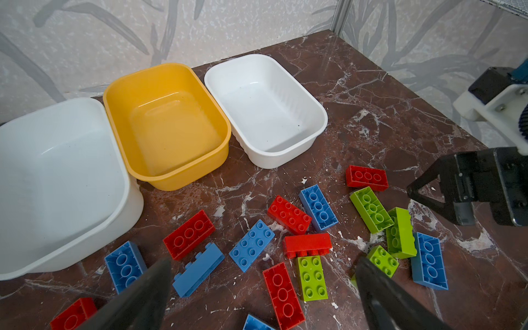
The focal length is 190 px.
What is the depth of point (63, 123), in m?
0.327
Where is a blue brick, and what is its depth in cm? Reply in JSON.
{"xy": [244, 253], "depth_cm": 25.7}
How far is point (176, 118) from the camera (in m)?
0.392
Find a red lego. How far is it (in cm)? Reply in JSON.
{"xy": [193, 231], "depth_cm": 26.6}
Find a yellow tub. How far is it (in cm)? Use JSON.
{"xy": [171, 126], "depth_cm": 38.1}
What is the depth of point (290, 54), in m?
0.543
